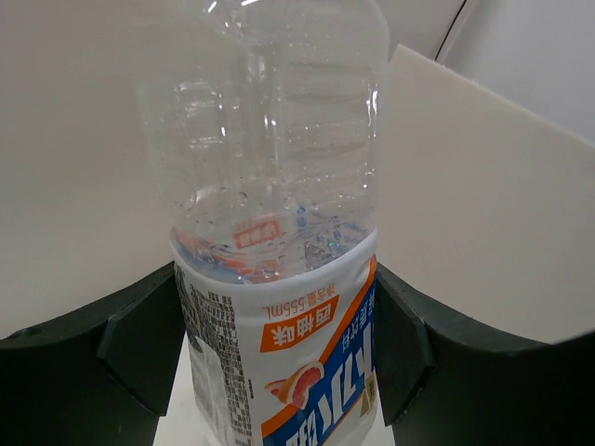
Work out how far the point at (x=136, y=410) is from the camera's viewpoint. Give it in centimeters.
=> 10 centimeters
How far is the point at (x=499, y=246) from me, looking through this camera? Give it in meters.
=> 0.57 meters
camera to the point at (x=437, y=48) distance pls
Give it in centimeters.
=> 115 centimeters
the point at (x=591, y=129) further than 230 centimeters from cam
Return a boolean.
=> false
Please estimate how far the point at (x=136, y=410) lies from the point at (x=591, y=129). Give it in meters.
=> 1.30 meters
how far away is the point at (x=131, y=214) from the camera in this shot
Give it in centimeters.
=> 53 centimeters
